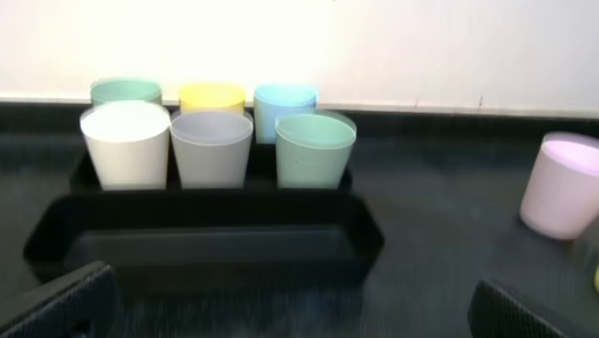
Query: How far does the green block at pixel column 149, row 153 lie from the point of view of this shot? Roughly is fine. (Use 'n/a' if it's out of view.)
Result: n/a
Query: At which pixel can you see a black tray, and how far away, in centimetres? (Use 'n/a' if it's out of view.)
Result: column 203, row 247, 32 cm
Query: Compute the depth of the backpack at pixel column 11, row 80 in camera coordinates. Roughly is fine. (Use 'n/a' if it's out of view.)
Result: n/a
